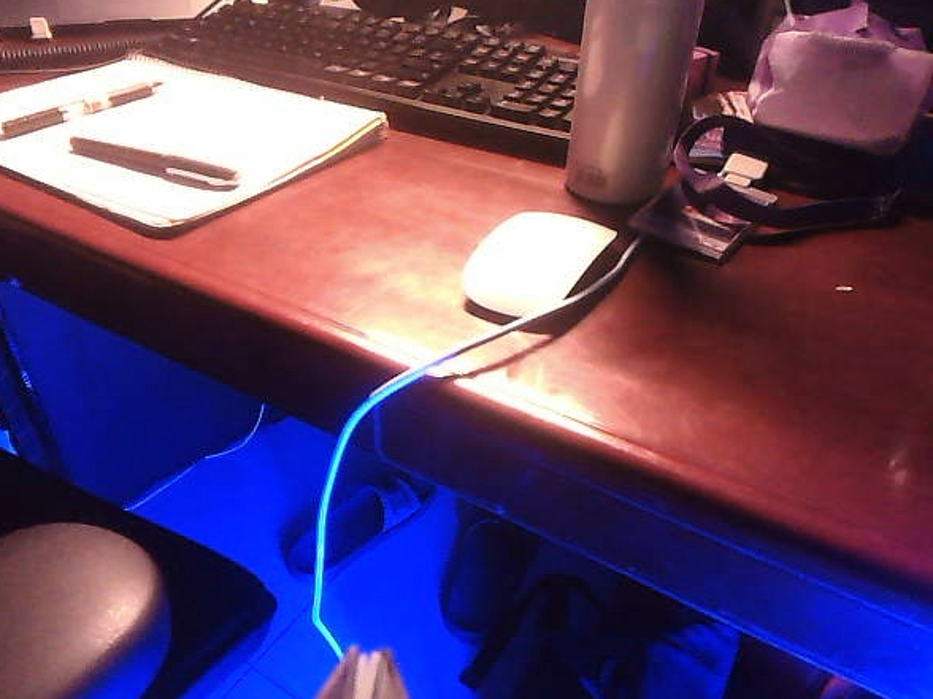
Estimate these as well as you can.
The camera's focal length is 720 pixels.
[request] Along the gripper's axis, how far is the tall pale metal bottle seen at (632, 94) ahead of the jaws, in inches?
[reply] around 15.4 in
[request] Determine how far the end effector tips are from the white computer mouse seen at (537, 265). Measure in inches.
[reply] around 12.0 in
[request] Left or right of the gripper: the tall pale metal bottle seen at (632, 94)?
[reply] right
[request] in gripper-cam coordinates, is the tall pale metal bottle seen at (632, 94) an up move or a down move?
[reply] up
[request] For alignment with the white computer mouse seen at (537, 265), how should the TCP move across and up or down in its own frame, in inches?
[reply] right: 2.3 in and down: 2.1 in
